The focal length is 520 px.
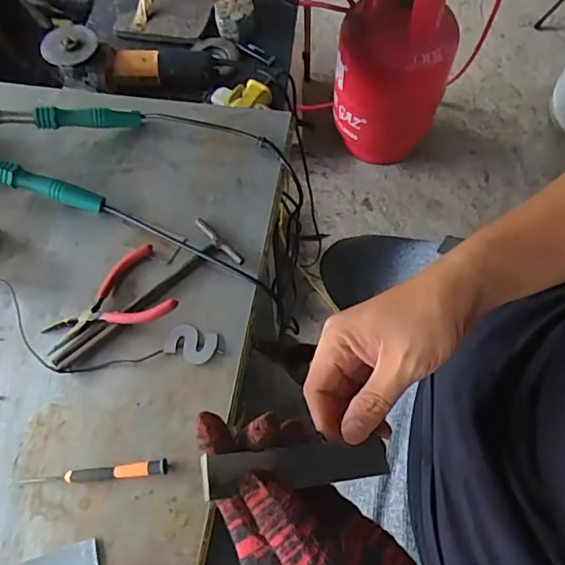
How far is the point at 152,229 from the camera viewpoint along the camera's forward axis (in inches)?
23.75

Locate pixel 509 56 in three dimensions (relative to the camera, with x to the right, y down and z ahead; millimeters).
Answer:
(777, -772, 1770)

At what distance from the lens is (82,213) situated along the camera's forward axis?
62.6cm

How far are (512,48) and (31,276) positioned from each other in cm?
179.4

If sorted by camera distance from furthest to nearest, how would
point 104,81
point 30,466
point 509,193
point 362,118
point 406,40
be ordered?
point 509,193 → point 362,118 → point 406,40 → point 104,81 → point 30,466

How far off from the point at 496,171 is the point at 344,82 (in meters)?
0.564

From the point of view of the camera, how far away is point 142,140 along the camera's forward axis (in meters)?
0.668

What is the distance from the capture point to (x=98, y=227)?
62.0 cm

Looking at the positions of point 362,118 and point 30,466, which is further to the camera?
point 362,118

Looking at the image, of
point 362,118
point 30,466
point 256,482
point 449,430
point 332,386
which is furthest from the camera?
point 362,118

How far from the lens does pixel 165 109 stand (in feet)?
2.230

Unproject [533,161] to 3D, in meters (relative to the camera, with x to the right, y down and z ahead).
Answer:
(0.755, -0.363, 1.558)

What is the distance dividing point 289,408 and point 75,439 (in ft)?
2.667

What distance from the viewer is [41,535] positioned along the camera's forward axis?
0.477 meters

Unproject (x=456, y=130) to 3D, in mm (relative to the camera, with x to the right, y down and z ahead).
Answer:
(539, -474, 1609)

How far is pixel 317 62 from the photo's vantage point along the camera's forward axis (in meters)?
1.813

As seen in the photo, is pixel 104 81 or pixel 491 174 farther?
pixel 491 174

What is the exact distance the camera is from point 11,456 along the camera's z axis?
1.667 feet

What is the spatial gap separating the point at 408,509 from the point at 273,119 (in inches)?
18.88

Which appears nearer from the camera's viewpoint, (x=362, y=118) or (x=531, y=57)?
(x=362, y=118)

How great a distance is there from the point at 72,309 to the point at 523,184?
54.88 inches

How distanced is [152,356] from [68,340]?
0.089m

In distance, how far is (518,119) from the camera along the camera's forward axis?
1.646 m
